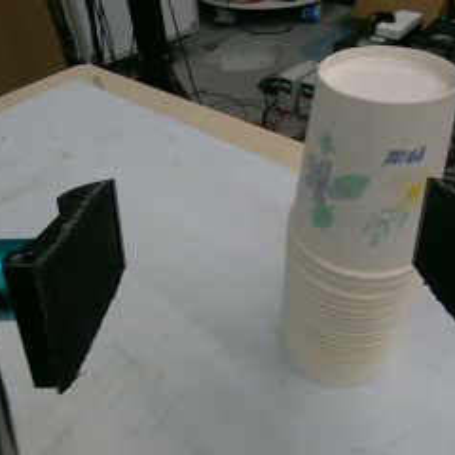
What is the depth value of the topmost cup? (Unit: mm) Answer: 156 millimetres
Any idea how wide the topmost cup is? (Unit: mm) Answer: 54 millimetres
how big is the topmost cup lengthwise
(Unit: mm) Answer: 99 millimetres
